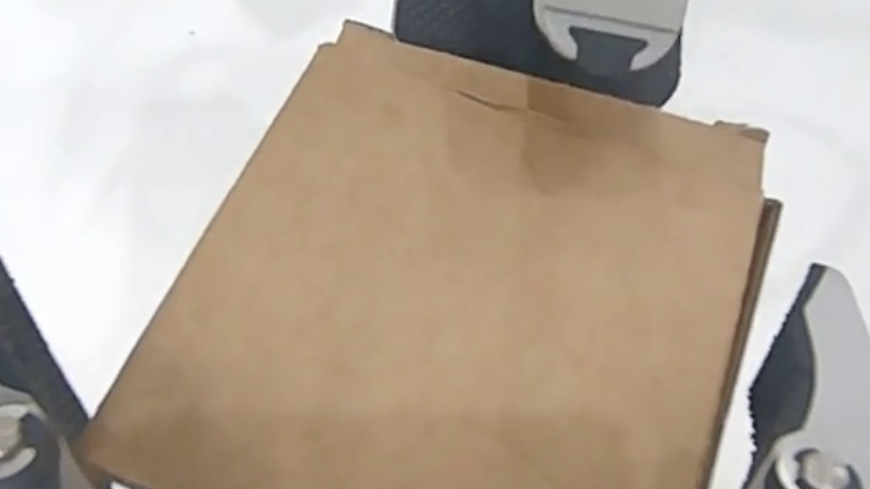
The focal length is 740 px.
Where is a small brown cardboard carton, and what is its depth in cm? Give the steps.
Position in the image: (438, 335)
Edges: (178, 278), (721, 422)
Size in pixels = √((721 - 178)² + (422 - 278)²) = 562 px
True size ≈ 8.2 cm
Depth = focal length × true size / size in pixels = 740 × 8.2 / 562 = 10.8 cm
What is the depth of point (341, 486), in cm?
9.5
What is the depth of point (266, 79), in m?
0.230
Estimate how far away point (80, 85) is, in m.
0.227
